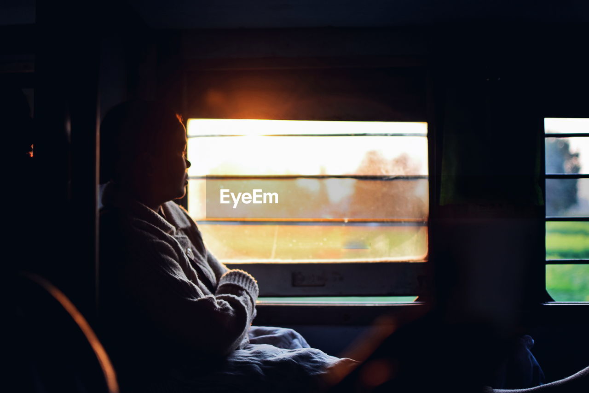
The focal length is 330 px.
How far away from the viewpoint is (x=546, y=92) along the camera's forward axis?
203 cm

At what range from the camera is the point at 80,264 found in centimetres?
59

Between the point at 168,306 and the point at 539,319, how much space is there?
228cm

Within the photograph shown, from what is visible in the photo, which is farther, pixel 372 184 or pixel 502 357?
pixel 372 184

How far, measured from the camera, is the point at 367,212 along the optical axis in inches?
82.9

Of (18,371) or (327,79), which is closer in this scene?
(18,371)

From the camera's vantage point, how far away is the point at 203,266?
1211 mm

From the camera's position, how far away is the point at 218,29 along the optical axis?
2.02 m

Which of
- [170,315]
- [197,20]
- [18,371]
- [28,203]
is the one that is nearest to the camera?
[18,371]

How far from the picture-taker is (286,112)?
2080 millimetres

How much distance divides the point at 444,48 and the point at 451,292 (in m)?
1.50

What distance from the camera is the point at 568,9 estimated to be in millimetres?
1801

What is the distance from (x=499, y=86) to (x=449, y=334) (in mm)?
1735

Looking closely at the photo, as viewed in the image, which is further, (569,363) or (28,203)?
(569,363)

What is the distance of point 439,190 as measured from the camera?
6.69ft

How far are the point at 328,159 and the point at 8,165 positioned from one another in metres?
1.68

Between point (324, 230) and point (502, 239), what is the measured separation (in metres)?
1.09

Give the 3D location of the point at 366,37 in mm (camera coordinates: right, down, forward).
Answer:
(442, -983, 2027)

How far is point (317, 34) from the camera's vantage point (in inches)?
80.1

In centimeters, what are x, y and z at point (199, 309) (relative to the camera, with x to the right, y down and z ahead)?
(-24, 29, 84)

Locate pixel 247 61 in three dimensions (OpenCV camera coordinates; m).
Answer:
(-0.30, -0.85, 2.05)

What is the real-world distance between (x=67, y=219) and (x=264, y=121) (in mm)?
1603

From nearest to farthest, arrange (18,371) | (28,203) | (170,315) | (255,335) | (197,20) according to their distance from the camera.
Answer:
1. (18,371)
2. (28,203)
3. (170,315)
4. (255,335)
5. (197,20)
